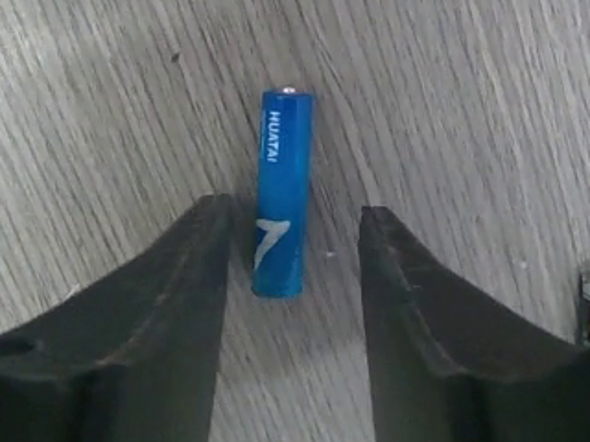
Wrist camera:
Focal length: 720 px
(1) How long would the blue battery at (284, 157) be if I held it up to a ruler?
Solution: around 4.3 cm
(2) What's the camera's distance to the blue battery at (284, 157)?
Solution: around 14.5 cm
